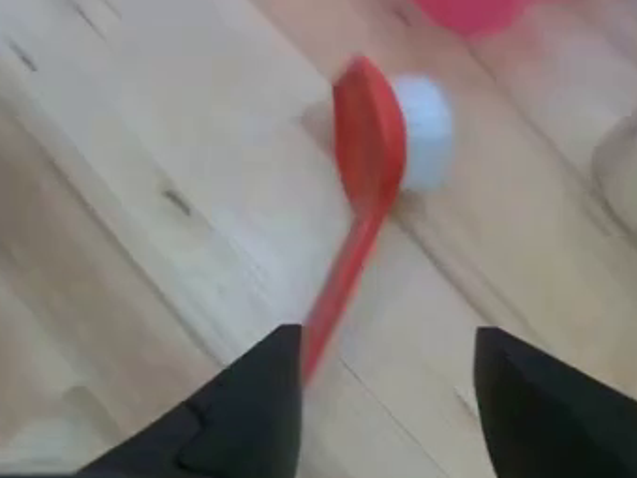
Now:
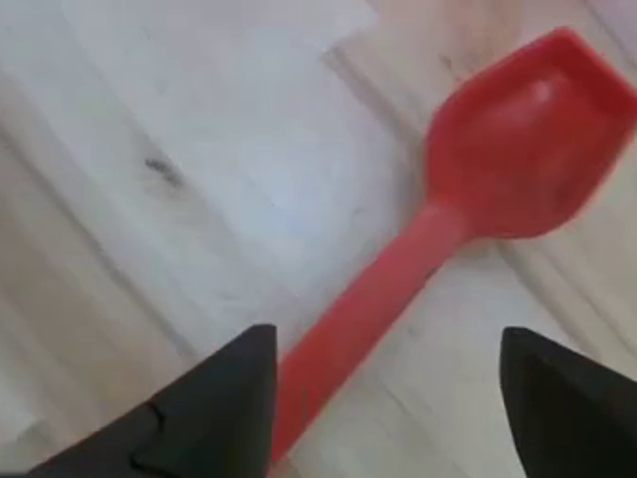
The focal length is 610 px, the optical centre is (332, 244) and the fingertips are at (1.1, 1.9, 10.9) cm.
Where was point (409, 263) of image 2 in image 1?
[356, 262]
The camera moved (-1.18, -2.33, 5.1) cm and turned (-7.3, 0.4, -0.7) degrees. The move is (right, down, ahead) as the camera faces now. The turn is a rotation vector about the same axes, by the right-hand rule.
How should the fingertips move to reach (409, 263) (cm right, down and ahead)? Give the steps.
In image 1: (356, 262)
Lens distortion: small
With the camera's turn undone = (356, 262) rotated by (7.3, -0.4, 0.7) degrees = (352, 184)
Parallax in y = 184 - 263 = -79 px
Pixels from centre = 184 - 244 = -60 px
Depth = (focal length · move down - pixels from centre · move ahead) / parallax = (610 · (-2.33) - (-60) · 5.1) / (-79) = (-1421.3 - (-306)) / (-79) = -1115.3 / (-79) = 14.1 cm
Right of the camera = (x - centre x) · depth / focal length = (409 - 332) · 14.1 / 610 = 1.8 cm
Down from the camera = (y - centre y) · depth / focal length = (263 - 244) · 14.1 / 610 = 0.4 cm
From the fingertips = (right, down, depth) - fingertips = (1.8, 0.4, 14.1) - (1.1, 1.9, 10.9) = (0.7, -1.5, 3.2) cm
Between the fingers? no
